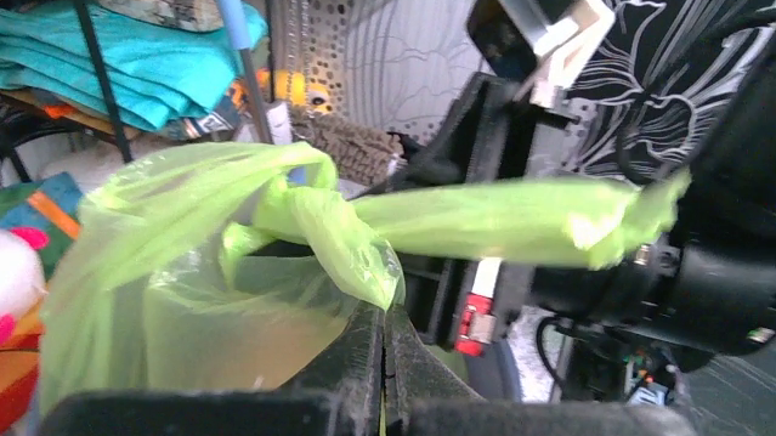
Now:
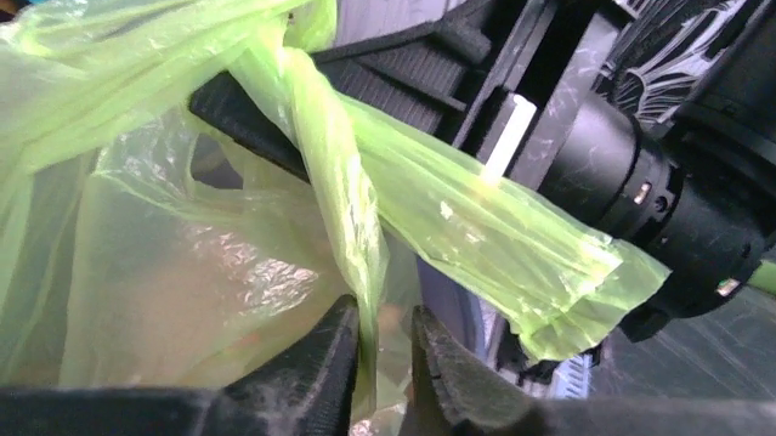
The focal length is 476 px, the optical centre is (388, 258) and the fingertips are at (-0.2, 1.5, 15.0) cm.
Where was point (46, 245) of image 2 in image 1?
[132, 344]
